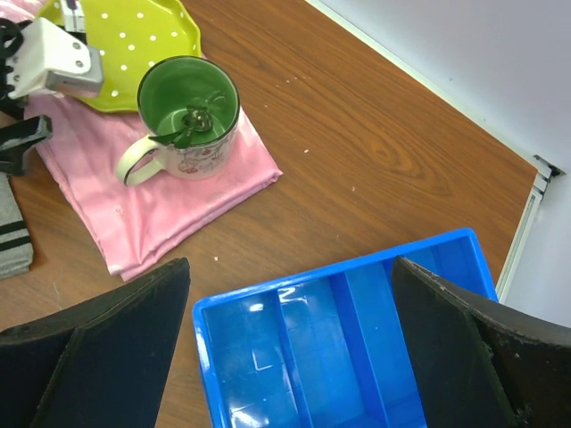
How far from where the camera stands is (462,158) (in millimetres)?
563

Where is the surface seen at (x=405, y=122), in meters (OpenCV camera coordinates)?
(0.178, -0.153, 0.551)

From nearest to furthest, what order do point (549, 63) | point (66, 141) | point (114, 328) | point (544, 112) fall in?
point (114, 328)
point (66, 141)
point (549, 63)
point (544, 112)

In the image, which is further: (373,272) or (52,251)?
(373,272)

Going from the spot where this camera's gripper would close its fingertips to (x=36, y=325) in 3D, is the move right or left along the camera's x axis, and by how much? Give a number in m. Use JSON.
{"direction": "left", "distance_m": 0.055}

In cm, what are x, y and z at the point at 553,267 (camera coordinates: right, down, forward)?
(40.0, 7.4, 53.2)

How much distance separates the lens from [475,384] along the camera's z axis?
0.266ft

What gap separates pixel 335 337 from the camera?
1.461ft

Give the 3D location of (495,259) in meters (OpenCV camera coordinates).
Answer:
(0.313, 0.061, 0.537)

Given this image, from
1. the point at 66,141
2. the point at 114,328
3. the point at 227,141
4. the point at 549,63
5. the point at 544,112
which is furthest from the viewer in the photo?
the point at 544,112

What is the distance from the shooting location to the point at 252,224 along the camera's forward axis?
0.457 metres

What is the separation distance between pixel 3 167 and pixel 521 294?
707 mm

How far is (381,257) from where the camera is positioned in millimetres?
394

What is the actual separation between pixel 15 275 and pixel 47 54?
0.799 ft

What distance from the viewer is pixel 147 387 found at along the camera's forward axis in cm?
10.6

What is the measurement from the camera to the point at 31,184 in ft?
1.326

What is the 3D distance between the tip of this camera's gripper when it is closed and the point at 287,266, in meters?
0.310

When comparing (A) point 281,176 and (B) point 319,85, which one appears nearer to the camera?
(A) point 281,176

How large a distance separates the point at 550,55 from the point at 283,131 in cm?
38.2

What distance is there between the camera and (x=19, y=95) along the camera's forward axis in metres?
0.297

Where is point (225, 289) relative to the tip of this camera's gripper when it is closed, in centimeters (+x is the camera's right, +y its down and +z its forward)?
(-8.1, 6.8, 28.2)

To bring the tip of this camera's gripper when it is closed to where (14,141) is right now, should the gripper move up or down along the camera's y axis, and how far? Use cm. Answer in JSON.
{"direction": "up", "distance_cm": 8.8}

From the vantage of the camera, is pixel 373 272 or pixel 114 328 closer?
pixel 114 328

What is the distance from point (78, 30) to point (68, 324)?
12.85 inches

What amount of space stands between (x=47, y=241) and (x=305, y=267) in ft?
1.003

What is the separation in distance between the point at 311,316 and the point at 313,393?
3.58 inches

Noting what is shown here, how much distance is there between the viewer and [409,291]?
12.6 cm
